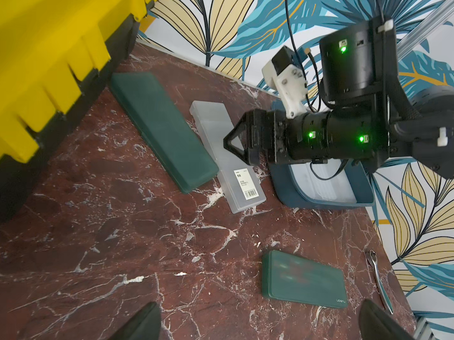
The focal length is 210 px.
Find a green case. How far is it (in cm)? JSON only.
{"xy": [140, 94], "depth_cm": 32.7}
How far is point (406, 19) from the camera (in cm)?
61.8
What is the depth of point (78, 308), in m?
0.212
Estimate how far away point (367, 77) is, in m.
0.207
